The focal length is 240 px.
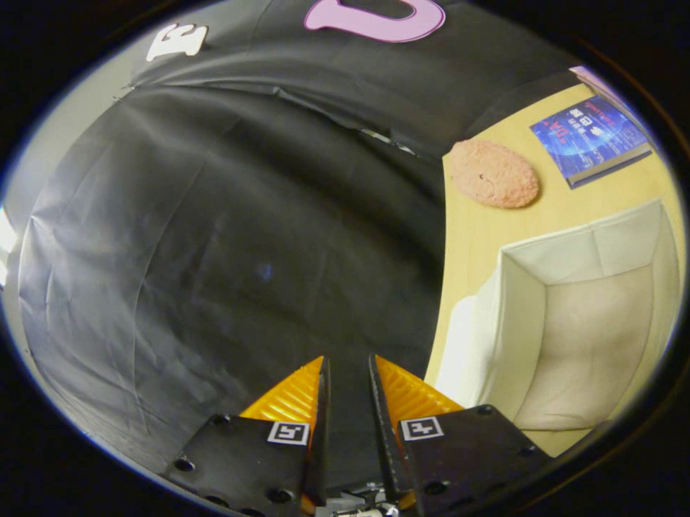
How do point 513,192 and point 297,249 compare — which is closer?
point 513,192

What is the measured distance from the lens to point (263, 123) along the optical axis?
1.757 feet

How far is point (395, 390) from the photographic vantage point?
0.092 metres

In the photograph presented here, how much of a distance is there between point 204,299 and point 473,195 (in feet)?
1.902

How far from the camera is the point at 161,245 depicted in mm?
409

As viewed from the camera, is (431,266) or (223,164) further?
(431,266)

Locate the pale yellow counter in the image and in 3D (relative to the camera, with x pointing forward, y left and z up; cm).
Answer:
[478,237], at (39.5, -25.2, 4.8)

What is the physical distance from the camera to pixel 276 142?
1.785 feet

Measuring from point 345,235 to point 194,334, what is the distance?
0.430m

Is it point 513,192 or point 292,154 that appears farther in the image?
point 292,154

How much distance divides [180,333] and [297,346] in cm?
26.3

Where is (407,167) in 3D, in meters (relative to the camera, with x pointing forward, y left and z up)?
(0.671, -0.193, 0.329)

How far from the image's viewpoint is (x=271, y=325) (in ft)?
1.522

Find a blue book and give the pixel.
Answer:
(589,138)

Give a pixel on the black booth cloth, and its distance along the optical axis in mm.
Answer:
(206, 237), 451 mm

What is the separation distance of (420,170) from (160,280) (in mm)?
797

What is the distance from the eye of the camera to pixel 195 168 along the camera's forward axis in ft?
1.512

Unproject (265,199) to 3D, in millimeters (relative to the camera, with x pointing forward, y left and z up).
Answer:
(506, 182, 156)

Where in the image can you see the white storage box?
(589,315)

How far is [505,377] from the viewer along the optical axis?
166 mm

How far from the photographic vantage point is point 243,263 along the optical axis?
46.9 cm
